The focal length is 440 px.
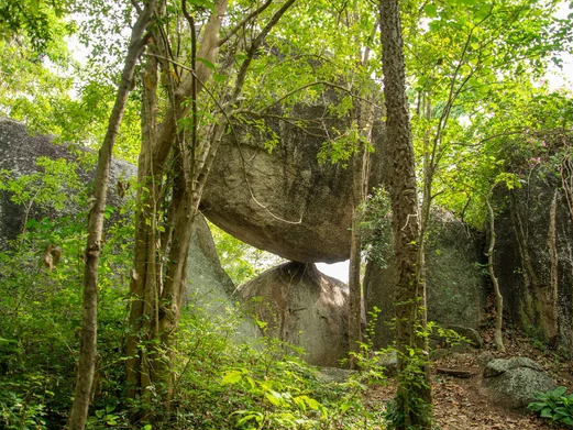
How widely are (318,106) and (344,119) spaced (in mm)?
991

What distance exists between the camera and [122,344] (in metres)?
3.58

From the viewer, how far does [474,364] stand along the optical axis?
307 inches

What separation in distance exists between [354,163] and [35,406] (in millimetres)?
8059

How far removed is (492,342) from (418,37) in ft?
19.4

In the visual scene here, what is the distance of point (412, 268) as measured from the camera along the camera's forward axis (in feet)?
12.1

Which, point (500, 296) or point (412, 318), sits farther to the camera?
point (500, 296)

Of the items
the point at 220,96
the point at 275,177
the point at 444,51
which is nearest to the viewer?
the point at 444,51

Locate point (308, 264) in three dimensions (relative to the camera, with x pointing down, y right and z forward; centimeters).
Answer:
(142, 63, 1272)

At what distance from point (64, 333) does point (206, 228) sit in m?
7.18

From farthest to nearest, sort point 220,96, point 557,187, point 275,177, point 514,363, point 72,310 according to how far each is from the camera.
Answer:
1. point 275,177
2. point 557,187
3. point 514,363
4. point 220,96
5. point 72,310

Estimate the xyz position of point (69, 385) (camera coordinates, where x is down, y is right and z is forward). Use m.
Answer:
(1.26, -1.60, 3.32)

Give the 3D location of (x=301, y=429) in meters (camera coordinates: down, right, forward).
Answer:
(1.38, 0.10, 2.86)

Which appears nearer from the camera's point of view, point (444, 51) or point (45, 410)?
point (45, 410)

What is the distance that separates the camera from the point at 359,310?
9262 millimetres

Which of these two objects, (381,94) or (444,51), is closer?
(444,51)

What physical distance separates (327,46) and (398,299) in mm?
4598

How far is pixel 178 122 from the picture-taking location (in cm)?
374

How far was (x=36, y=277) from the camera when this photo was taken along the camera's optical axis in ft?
11.8

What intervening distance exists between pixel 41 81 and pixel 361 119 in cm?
816

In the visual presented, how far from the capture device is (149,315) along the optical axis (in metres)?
3.66

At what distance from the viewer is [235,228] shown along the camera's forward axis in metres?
10.7

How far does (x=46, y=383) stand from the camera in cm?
321
